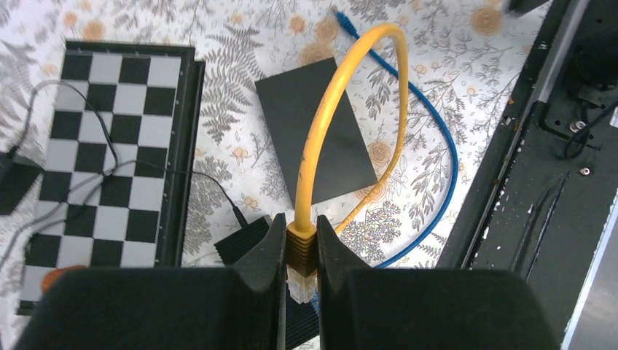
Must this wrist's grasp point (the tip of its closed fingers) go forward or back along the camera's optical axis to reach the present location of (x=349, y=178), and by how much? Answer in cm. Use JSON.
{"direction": "forward", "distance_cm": 20.5}

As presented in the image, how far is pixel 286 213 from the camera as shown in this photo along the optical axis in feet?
1.23

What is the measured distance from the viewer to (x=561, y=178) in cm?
36.5

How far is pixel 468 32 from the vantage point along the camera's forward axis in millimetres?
394

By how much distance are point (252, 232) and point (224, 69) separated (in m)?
0.21

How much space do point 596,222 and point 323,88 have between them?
0.35 meters

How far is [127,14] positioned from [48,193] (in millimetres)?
249

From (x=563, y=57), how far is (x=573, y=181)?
15.3cm

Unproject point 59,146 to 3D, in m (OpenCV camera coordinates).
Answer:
(-0.288, -0.036, 0.355)

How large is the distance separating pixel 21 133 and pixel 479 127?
22.72 inches

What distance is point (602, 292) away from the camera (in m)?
0.35

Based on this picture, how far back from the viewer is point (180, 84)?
1.179ft

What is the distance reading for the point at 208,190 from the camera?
1.250ft

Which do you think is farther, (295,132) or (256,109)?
(256,109)

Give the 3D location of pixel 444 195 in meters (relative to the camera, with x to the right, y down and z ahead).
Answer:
(0.159, 0.021, 0.371)

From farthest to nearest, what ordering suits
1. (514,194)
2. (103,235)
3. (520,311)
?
1. (514,194)
2. (103,235)
3. (520,311)

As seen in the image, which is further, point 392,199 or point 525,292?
point 392,199

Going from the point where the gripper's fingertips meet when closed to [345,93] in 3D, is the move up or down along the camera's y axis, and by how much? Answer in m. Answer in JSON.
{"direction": "up", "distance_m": 0.117}

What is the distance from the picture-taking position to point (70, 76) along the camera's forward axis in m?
0.36

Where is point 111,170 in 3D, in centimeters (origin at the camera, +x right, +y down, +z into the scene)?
(-22.3, -0.8, 34.9)

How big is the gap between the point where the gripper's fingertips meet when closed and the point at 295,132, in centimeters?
22.6

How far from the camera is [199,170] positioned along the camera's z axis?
38.5 centimetres

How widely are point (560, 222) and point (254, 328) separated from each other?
0.43 m

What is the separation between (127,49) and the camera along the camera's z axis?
0.37 meters

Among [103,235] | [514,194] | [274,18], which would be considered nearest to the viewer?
[103,235]

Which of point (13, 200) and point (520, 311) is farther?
point (13, 200)

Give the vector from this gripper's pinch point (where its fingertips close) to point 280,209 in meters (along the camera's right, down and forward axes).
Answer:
(-0.034, 0.019, 0.226)
